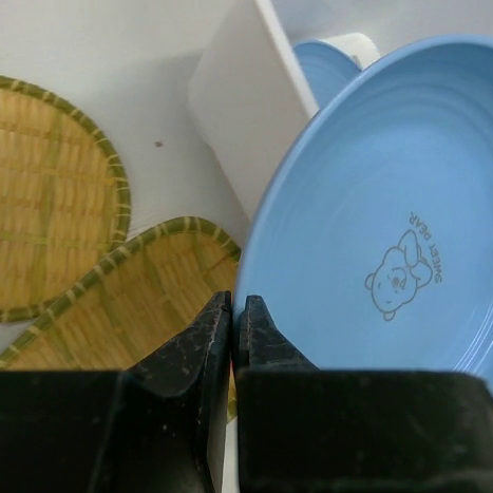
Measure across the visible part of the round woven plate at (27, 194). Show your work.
Physical size: about 17.3 cm
Edges: (26, 83), (26, 318)
Apparent size = 318 - 83 = 235 px
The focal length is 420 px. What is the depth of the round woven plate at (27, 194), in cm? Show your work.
Distance from the camera = focal length * physical size / apparent size = 420 * 17.3 / 235 = 30.9 cm
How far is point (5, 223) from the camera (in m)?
0.298
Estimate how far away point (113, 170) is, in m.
0.334
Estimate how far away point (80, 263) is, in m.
0.315
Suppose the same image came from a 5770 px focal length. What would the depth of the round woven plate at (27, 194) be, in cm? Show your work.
Distance from the camera = focal length * physical size / apparent size = 5770 * 17.3 / 235 = 424.8 cm
